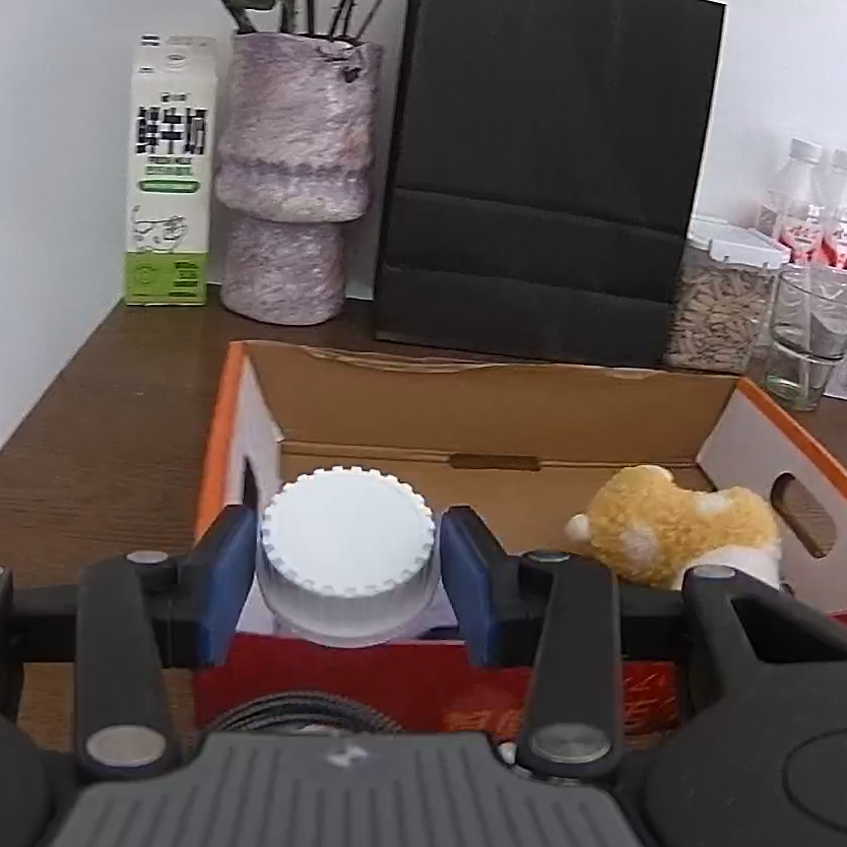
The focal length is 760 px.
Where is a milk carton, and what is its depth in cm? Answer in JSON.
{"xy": [173, 81], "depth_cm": 58.6}
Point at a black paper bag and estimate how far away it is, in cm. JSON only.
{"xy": [557, 95], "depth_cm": 57.2}
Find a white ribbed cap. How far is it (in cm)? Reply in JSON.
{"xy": [347, 539], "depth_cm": 13.4}
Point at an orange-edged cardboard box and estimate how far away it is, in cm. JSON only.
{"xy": [517, 444], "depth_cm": 46.5}
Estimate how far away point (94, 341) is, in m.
0.574
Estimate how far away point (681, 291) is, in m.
0.627
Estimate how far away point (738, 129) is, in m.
0.669
